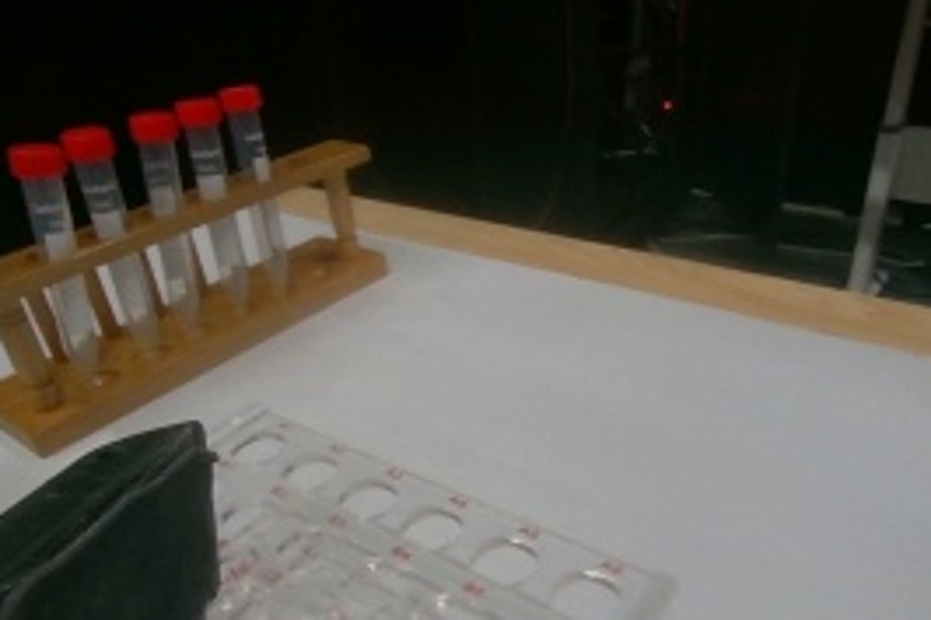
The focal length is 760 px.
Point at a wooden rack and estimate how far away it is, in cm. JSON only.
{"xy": [47, 401], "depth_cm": 37.1}
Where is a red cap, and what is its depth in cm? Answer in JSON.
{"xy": [36, 159], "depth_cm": 33.1}
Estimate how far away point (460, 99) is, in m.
1.607
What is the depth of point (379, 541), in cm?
20.5
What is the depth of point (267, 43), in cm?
151.6
